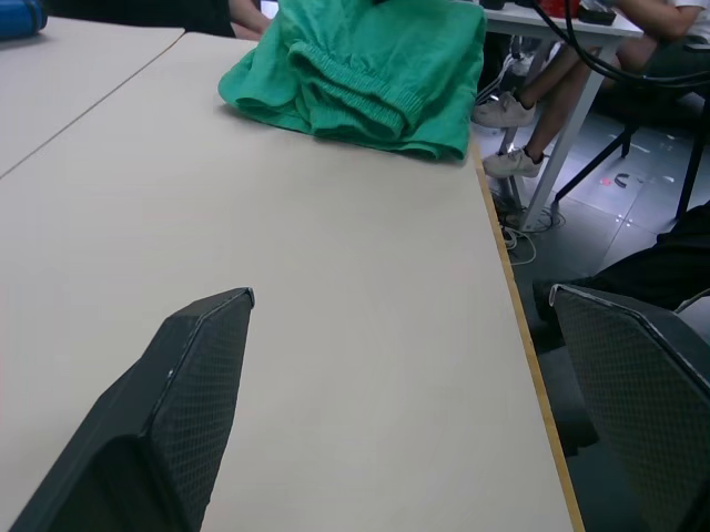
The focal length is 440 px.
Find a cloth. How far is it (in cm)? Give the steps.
Position in the image: (381, 77)
Endpoints: (256, 46), (475, 85)
Apparent size = √((475 − 256)² + (85 − 46)²) = 222 px
Physical size ≈ 22.3 cm
Depth = focal length × physical size / apparent size = 440 × 22.3 / 222 = 44.2 cm
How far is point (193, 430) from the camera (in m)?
0.067
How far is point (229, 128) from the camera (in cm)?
41.8
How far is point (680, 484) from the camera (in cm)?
6.4
